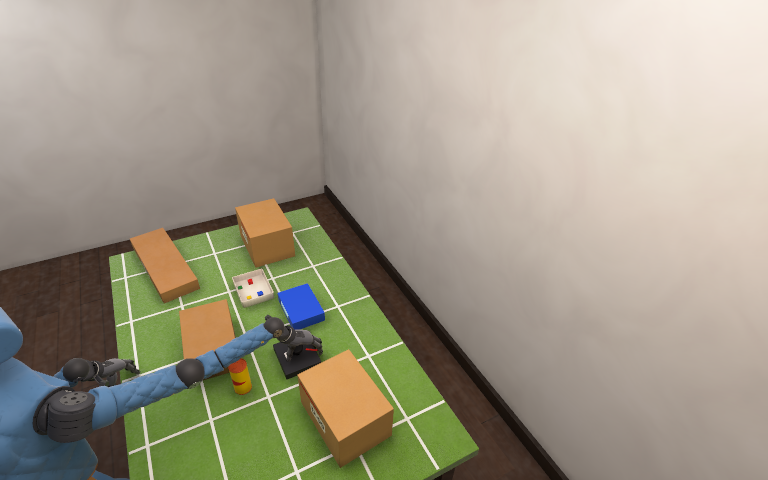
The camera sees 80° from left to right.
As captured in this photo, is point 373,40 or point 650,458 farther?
point 373,40

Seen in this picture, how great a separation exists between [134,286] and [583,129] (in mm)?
1952

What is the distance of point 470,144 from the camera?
2052 mm

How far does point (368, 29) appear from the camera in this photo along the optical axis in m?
2.607

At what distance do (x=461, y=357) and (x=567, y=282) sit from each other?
1.036m

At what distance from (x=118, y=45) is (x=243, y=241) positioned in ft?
5.074

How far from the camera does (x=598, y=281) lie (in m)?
1.611

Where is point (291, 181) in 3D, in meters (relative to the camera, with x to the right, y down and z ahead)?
(-0.783, -0.495, 3.874)

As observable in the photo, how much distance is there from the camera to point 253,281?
2110 mm

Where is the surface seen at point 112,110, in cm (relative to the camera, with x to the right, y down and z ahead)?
(-175.0, -83.5, 294.8)

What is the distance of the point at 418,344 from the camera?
2765 mm

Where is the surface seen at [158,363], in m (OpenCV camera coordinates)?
(-0.857, 0.469, 1.739)

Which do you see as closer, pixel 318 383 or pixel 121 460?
pixel 318 383

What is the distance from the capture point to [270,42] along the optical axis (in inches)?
125.03

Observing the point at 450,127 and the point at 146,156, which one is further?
the point at 146,156

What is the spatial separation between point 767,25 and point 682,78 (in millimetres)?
202

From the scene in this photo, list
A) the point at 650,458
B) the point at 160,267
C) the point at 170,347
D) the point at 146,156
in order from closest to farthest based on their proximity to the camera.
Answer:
1. the point at 650,458
2. the point at 170,347
3. the point at 160,267
4. the point at 146,156

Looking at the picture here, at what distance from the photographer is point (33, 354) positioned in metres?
2.621

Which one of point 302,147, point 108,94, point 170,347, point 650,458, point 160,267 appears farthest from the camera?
point 302,147

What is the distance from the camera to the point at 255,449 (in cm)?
148.6

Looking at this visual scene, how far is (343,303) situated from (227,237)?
0.780 m

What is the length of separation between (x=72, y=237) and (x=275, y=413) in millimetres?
2578

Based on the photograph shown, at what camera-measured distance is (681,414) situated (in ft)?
4.774
